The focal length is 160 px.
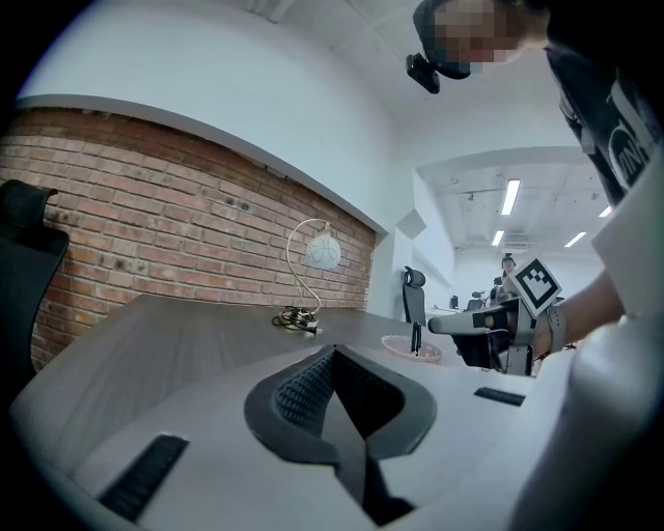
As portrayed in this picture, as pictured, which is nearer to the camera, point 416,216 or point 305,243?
point 305,243

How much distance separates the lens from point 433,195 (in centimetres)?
272.1

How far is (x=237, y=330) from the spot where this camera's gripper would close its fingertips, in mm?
402

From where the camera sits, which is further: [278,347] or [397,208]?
[397,208]

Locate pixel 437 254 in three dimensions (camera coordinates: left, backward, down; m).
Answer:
(-2.082, -2.739, -0.209)

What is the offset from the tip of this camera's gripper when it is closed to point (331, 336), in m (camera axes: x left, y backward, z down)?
(0.008, -0.374, 0.180)

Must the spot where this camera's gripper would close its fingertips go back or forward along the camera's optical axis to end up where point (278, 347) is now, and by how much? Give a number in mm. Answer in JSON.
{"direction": "forward", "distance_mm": 232}

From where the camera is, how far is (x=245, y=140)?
19.40 inches

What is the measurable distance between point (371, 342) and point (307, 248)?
1.296 feet

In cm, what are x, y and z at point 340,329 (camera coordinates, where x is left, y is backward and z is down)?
(-3.6, -58.3, 25.0)

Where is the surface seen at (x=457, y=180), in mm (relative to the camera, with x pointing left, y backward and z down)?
(-2368, -2275, -1596)

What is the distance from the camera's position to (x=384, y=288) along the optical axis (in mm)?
1227

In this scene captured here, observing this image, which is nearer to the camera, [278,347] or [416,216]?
[278,347]

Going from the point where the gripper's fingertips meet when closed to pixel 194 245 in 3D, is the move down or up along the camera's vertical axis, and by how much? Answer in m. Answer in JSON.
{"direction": "up", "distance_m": 0.133}

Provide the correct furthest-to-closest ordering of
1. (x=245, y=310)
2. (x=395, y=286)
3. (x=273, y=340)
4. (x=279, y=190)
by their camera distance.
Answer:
(x=395, y=286) → (x=279, y=190) → (x=245, y=310) → (x=273, y=340)

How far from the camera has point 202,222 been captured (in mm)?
525

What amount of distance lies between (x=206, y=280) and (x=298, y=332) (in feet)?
1.44

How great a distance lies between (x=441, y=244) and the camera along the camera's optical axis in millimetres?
3111

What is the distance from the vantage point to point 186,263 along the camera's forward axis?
1.595 feet

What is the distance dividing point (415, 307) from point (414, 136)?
1.81m

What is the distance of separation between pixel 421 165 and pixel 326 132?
3.419ft

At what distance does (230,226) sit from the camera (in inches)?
23.88

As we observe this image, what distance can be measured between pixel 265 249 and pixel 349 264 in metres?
0.62

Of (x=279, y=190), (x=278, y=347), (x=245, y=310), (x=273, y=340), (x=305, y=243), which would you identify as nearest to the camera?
(x=278, y=347)

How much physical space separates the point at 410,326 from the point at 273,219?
3.016 ft

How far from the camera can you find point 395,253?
1.25 m

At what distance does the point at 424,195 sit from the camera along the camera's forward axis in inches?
54.89
